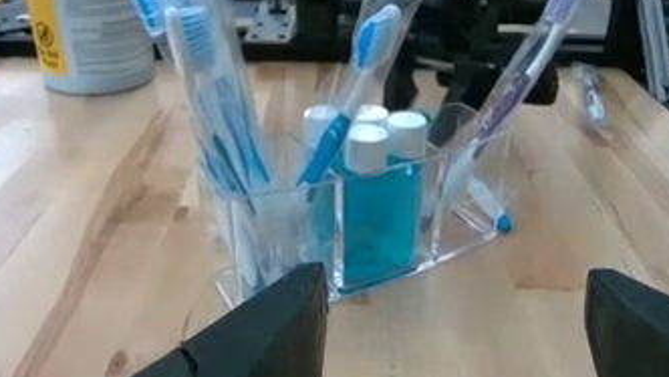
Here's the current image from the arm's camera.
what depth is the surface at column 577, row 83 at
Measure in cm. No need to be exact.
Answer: 71 cm.
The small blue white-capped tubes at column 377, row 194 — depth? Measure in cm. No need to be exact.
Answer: 37 cm.
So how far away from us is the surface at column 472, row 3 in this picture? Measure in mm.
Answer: 482 mm.
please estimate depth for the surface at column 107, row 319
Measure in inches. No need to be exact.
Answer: 15 in.
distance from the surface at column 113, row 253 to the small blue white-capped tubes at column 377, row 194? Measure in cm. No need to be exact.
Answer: 18 cm.
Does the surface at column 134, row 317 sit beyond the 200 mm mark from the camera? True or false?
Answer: True.
